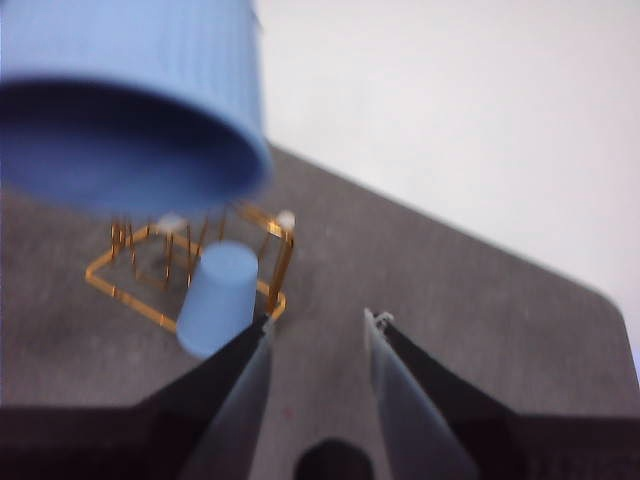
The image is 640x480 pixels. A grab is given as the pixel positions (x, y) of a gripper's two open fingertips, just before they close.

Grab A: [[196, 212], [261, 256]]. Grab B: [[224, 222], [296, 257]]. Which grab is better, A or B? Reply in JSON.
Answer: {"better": "B", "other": "slips"}

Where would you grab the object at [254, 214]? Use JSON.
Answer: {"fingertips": [[252, 248], [267, 233]]}

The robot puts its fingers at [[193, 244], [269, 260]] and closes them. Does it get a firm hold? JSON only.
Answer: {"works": false, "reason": "misses"}

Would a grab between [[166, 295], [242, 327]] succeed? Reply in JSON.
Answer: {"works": false, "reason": "slips"}

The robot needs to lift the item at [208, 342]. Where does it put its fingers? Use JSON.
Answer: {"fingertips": [[181, 279], [264, 295]]}

